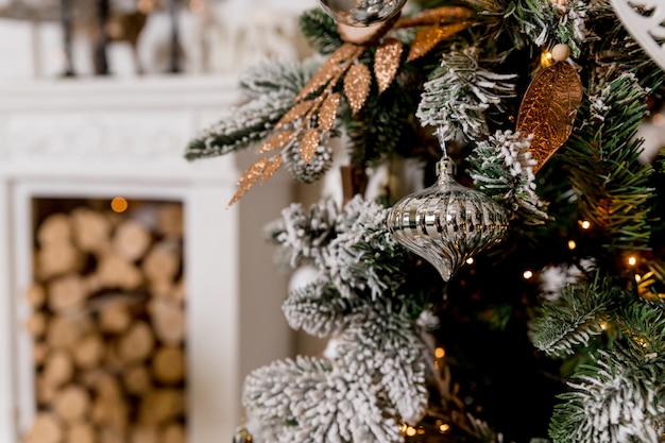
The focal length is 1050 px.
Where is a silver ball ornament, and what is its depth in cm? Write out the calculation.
Position in the image: (447, 222)
Endpoints: (387, 221), (507, 223)
Size in the image = √((507 − 387)² + (223 − 221)²) = 120 px
Physical size ≈ 8.0 cm
Depth = focal length × physical size / size in the image = 1050 × 8.0 / 120 = 70.0 cm
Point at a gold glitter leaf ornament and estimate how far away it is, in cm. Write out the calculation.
Position in the image: (549, 109)
Endpoints: (533, 172), (563, 62)
Size in the image = √((563 − 533)² + (172 − 62)²) = 114 px
Physical size ≈ 7.8 cm
Depth = focal length × physical size / size in the image = 1050 × 7.8 / 114 = 71.8 cm
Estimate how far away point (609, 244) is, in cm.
78.9
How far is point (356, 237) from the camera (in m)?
0.755
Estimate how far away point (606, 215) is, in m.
0.775
